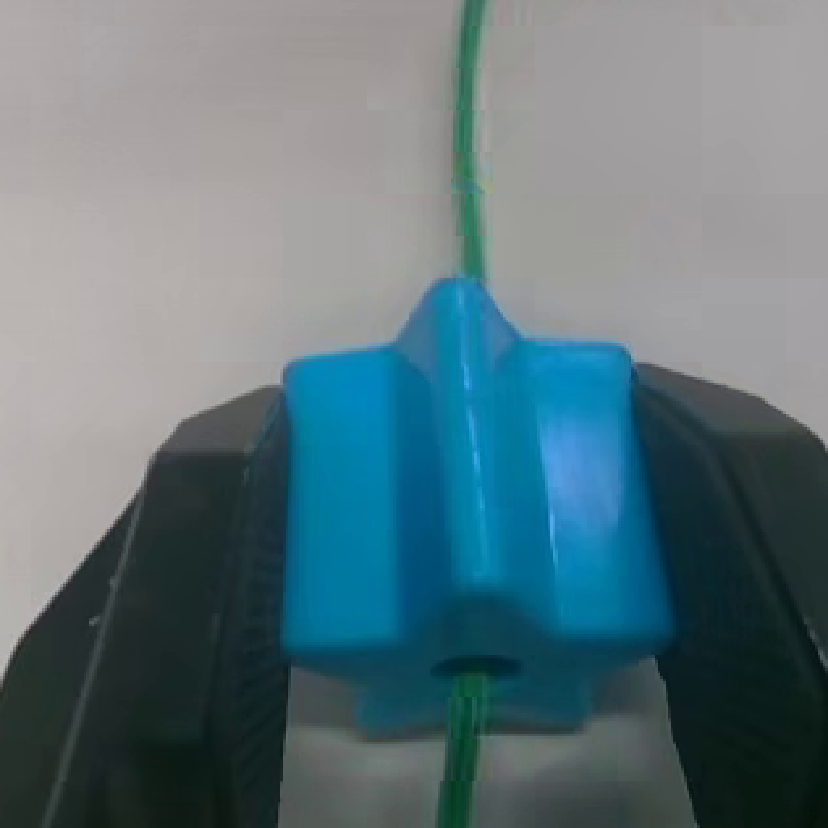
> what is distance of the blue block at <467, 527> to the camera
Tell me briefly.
Roughly 7.6 cm.
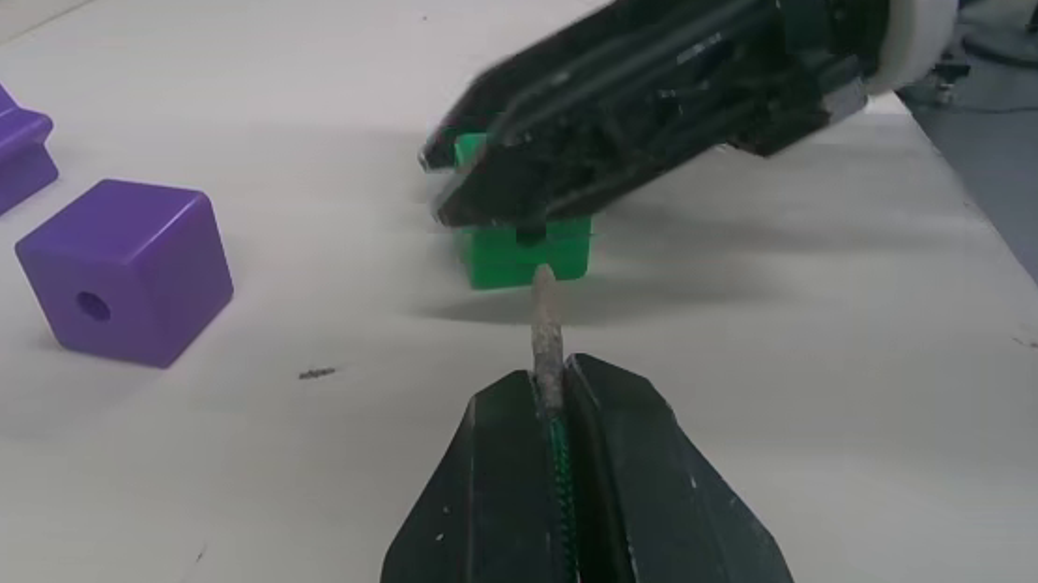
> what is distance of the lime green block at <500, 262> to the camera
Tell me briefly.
Roughly 17.7 cm.
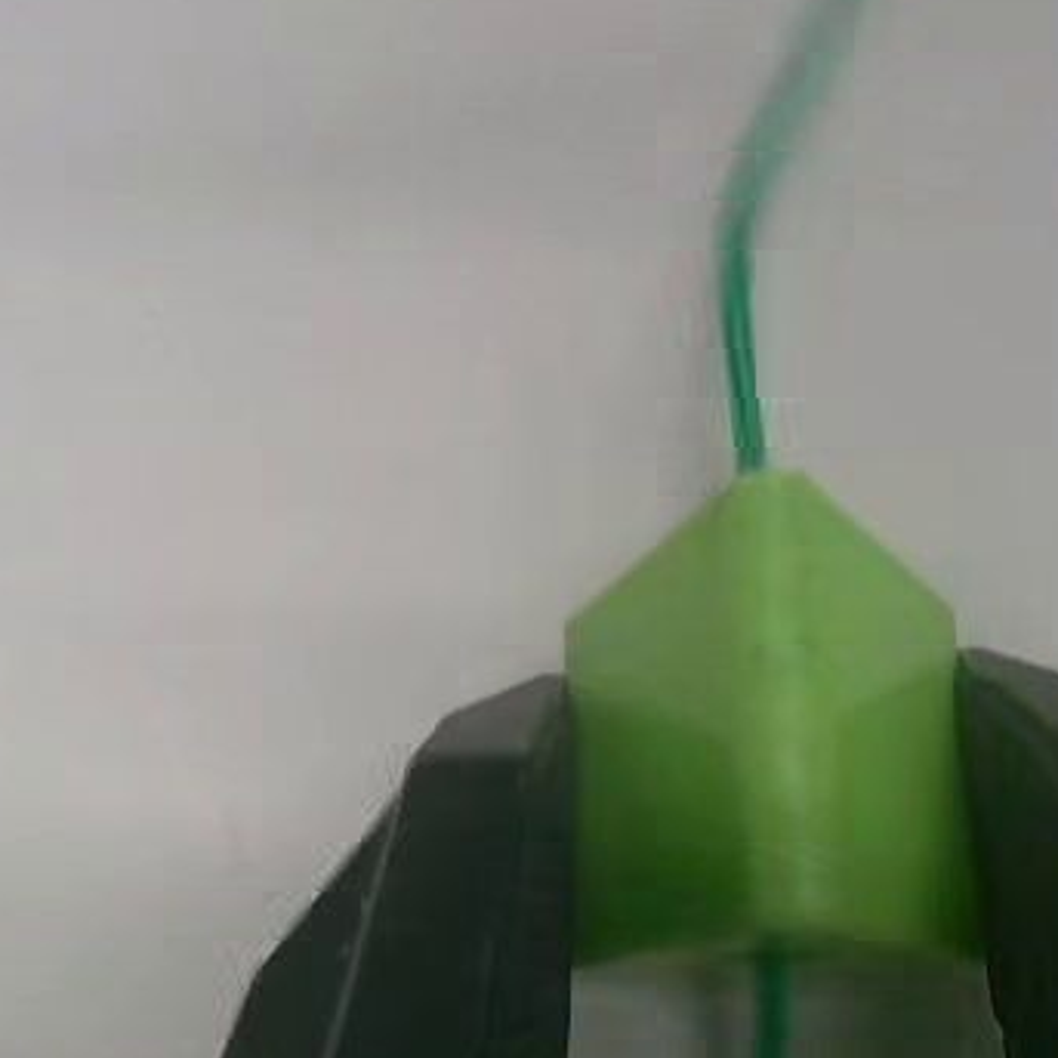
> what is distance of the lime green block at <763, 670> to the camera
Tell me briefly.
Roughly 8.1 cm.
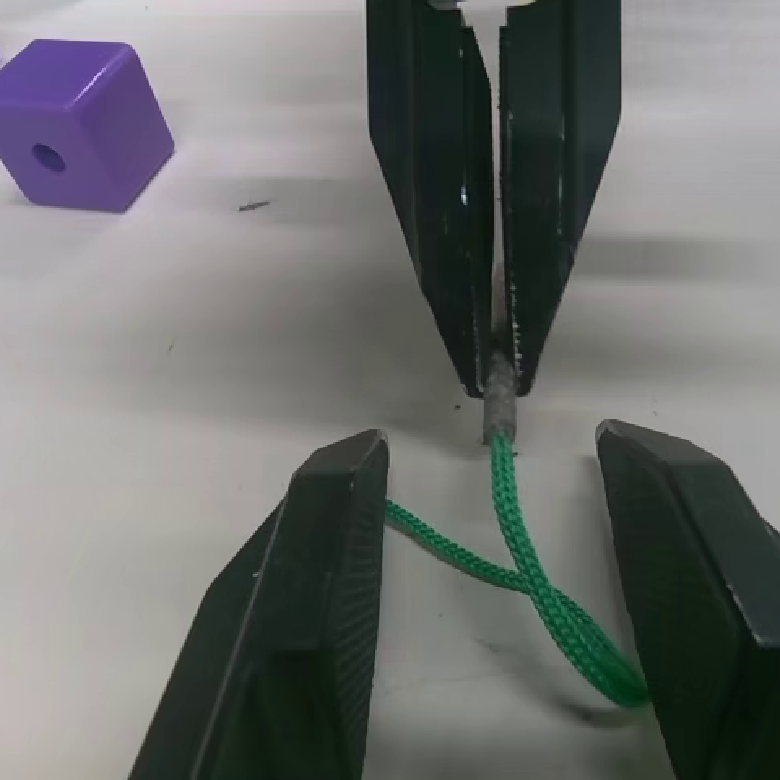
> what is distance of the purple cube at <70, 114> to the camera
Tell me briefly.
Roughly 14.2 cm.
